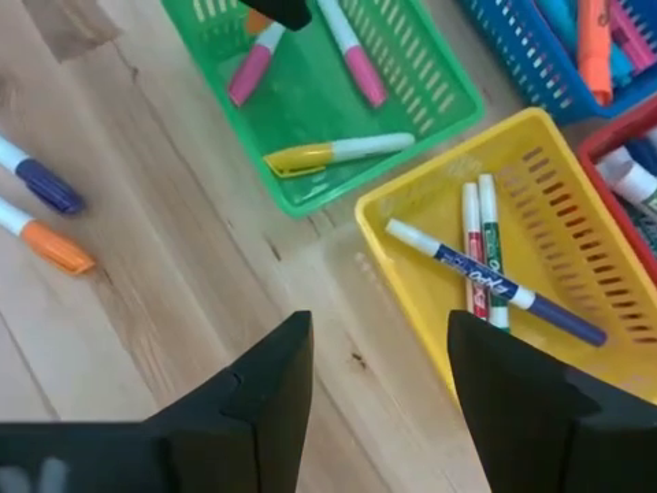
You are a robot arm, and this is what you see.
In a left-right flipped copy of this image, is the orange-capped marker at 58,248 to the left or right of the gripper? Right
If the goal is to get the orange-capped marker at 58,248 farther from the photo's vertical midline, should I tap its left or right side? Right
